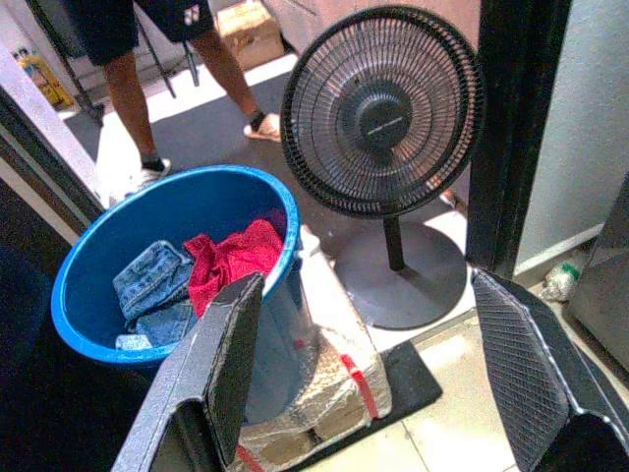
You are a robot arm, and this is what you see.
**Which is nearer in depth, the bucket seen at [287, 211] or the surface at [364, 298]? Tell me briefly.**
The bucket seen at [287, 211], it seems.

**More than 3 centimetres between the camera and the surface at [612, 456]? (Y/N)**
Y

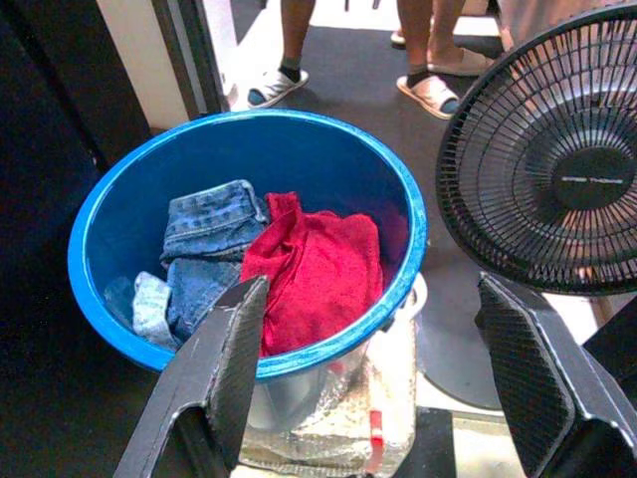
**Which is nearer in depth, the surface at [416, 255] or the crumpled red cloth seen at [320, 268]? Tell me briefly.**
The surface at [416, 255], it seems.

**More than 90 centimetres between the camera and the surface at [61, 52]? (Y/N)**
N

